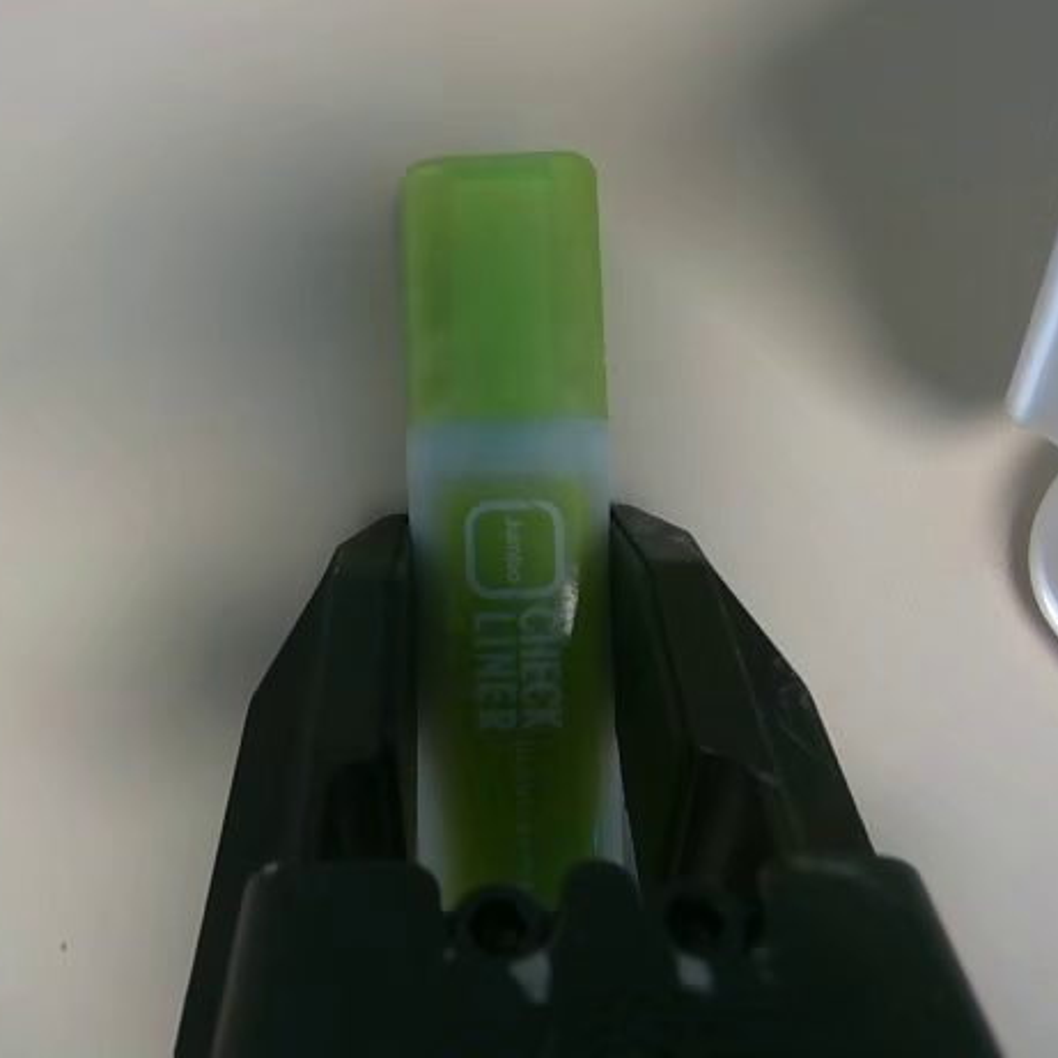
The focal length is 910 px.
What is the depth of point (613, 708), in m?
0.106
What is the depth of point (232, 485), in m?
0.115
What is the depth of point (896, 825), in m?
0.115
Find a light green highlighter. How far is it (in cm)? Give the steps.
Position in the image: (506, 345)
Opposite edges: (412, 532), (607, 527)
Span in the image = sqrt((607 - 412)^2 + (532 - 527)^2) = 195 px
Physical span ≈ 2.2 cm
Distance = focal length * physical span / span in the image = 910 * 2.2 / 195 = 10.3 cm
